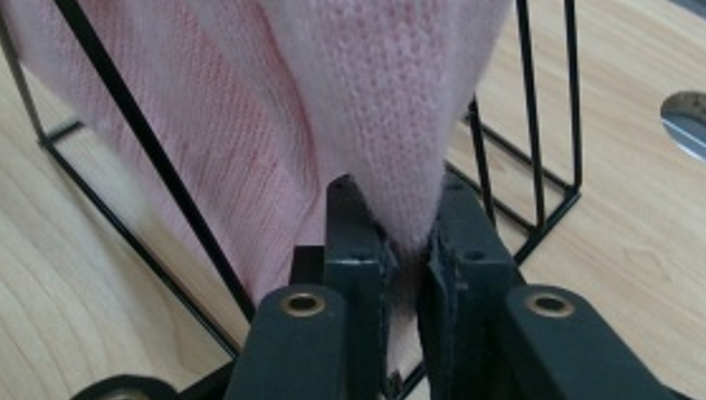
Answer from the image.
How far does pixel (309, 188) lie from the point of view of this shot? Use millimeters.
138
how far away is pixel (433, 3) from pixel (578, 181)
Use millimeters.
205
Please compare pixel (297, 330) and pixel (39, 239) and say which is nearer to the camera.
pixel (297, 330)
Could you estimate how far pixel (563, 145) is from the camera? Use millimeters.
270
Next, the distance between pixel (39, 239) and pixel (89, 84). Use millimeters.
105
